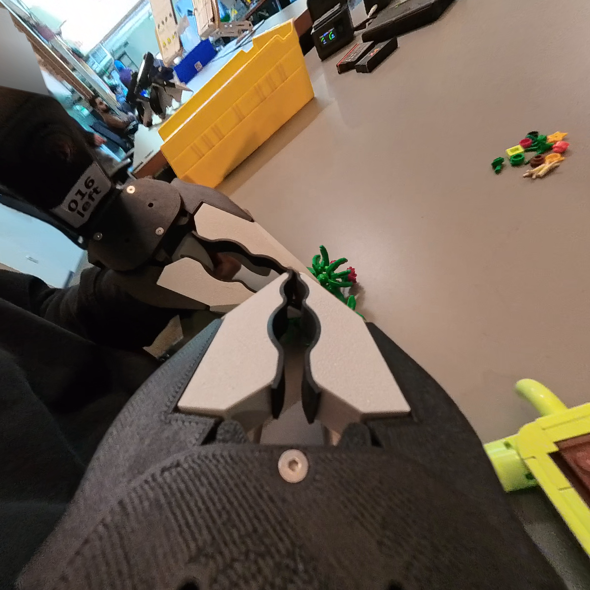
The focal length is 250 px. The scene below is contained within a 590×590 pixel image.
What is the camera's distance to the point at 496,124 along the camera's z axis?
204 millimetres

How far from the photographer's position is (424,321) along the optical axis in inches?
6.04

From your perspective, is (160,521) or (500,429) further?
(500,429)

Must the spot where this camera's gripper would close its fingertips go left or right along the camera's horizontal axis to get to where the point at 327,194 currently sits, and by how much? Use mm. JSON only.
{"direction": "right", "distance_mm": 36}

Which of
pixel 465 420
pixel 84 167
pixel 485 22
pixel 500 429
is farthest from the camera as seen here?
pixel 485 22

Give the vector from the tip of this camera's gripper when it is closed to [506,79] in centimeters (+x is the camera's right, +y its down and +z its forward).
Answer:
(19.2, -18.1, 7.2)

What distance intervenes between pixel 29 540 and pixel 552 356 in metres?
0.290

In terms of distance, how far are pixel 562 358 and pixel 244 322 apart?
144 mm

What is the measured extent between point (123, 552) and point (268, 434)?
0.138 m

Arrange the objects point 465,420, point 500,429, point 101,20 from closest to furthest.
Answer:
point 465,420 < point 500,429 < point 101,20

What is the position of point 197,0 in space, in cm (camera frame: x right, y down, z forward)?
(-39.6, -119.2, 100.3)

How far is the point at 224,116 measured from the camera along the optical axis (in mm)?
405

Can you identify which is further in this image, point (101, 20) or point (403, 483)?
point (101, 20)

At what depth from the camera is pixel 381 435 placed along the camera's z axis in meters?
0.059

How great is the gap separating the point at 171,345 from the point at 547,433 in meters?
0.323

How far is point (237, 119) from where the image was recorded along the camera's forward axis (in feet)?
1.362

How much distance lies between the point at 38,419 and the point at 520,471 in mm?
291

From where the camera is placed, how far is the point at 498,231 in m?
0.158

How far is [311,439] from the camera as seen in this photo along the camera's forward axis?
152 mm

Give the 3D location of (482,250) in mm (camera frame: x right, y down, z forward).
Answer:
(119, -28, 157)

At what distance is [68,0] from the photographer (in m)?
3.790

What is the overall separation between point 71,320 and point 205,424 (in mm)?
326

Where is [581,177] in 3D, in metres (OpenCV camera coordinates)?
(0.173, -0.071, 0.149)

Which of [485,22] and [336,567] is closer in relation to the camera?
[336,567]

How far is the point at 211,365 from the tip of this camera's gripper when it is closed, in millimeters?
88

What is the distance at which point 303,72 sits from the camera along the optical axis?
16.35 inches

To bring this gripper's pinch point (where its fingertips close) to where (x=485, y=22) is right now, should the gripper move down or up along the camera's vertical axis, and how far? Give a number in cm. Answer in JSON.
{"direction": "up", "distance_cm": 30.5}
